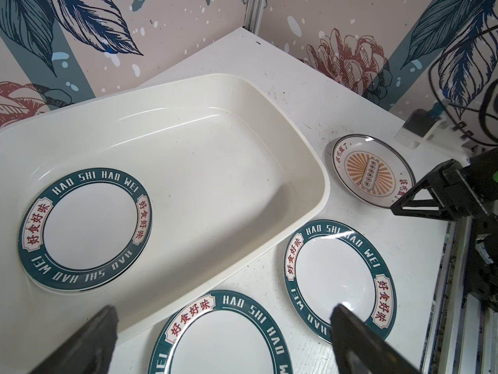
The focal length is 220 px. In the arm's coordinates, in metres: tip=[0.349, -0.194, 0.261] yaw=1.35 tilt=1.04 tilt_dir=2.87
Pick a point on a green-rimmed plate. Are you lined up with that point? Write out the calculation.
Green-rimmed plate: at (335, 269)
Going straight down, the gripper lands at: (204, 332)
Offset right in the image ≈ 0.214 m
Offset up in the image ≈ 0.082 m
Image right, in the arm's axes = (cos(yaw), sin(yaw)) = (cos(1.35), sin(1.35)) = (0.219, 0.976)
Image up, in the arm's axes = (-sin(yaw), cos(yaw)) = (-0.976, 0.219)
Move = offset right × image right + offset up × image up = 0.214 × (0.219, 0.976) + 0.082 × (-0.976, 0.219) = (-0.033, 0.227) m
Target = tip + move = (0.349, -0.194) + (-0.033, 0.227) = (0.316, 0.033) m
Distance to move = √((-0.033)² + 0.227²) = 0.229 m
Lined up (within 0.02 m)? 0.229 ≥ 0.02, so no
